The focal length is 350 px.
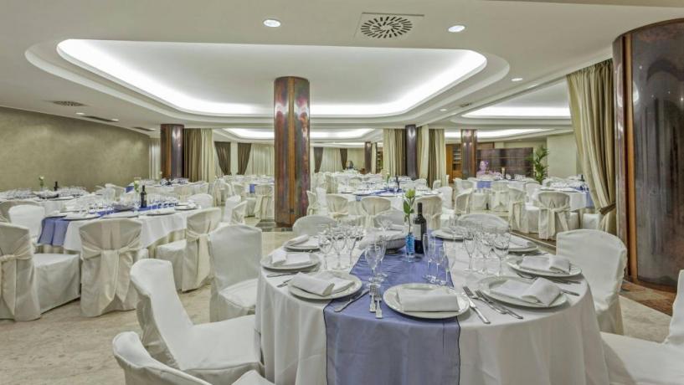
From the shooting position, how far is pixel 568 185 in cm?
764

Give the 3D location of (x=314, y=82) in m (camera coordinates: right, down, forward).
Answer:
(-0.62, -2.49, 7.83)

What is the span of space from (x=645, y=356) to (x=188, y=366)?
2042mm

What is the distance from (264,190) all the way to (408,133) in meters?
6.05

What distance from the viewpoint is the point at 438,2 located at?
330cm

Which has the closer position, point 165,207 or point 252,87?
point 165,207

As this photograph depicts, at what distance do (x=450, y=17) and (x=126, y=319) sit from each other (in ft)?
14.2

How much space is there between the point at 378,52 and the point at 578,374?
5729 millimetres

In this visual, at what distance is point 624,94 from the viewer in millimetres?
3965

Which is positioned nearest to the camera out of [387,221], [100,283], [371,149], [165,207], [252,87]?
[387,221]

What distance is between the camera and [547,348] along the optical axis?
1.23 metres

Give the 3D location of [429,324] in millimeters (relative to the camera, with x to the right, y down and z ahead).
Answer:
(296, 449, 1180)

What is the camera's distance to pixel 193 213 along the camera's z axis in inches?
154

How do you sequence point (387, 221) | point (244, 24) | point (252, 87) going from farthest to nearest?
point (252, 87) → point (244, 24) → point (387, 221)

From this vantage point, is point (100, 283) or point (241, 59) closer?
point (100, 283)

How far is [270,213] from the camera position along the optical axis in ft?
31.3

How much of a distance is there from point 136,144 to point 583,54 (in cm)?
1534

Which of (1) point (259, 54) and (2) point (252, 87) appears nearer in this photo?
(1) point (259, 54)

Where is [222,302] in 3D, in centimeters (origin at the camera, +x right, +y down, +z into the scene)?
(-81, 75, 236)

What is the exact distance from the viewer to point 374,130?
16141mm

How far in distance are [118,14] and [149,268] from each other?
312cm

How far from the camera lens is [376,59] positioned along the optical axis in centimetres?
641

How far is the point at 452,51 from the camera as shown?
19.9ft
